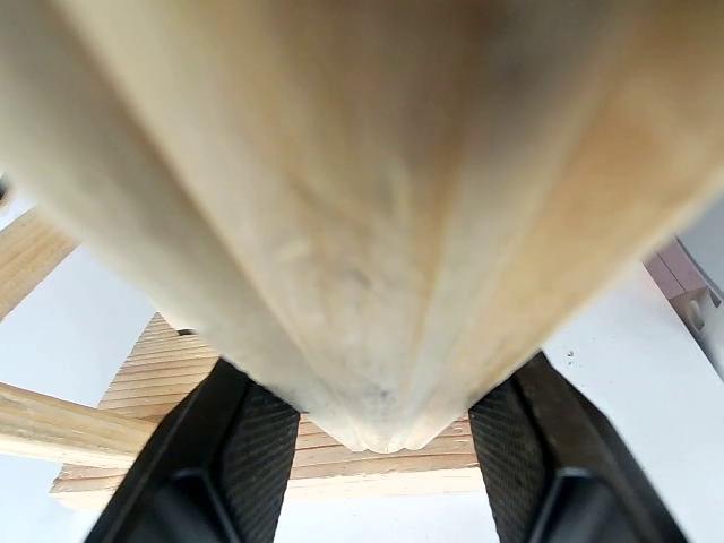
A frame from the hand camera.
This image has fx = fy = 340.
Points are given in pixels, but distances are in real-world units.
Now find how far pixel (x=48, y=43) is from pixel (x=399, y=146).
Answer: around 3.8 centimetres
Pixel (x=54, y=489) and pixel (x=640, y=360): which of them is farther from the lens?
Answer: pixel (x=640, y=360)
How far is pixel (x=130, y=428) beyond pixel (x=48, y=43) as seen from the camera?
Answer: around 12.6 centimetres
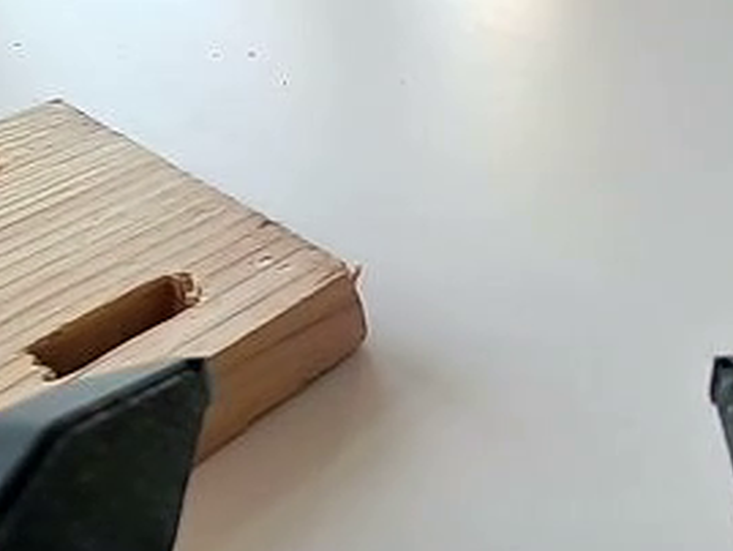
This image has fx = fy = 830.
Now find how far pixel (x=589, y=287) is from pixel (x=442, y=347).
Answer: around 5.0 centimetres
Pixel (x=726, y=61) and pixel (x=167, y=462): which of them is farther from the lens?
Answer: pixel (x=726, y=61)
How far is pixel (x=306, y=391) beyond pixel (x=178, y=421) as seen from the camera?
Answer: around 11.3 centimetres
